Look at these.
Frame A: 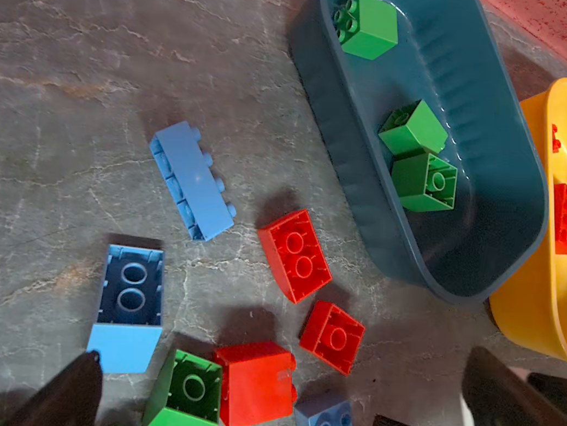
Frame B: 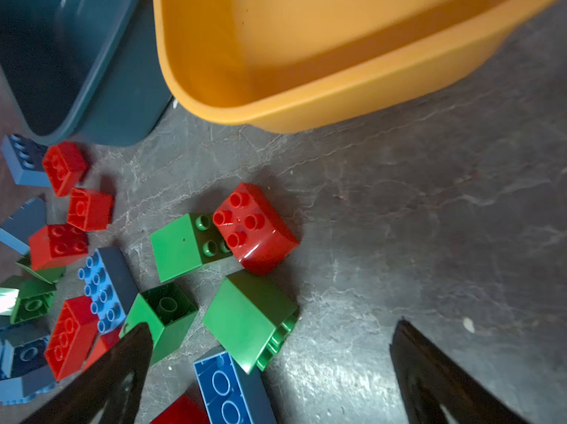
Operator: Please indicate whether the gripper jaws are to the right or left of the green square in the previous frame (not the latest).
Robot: left
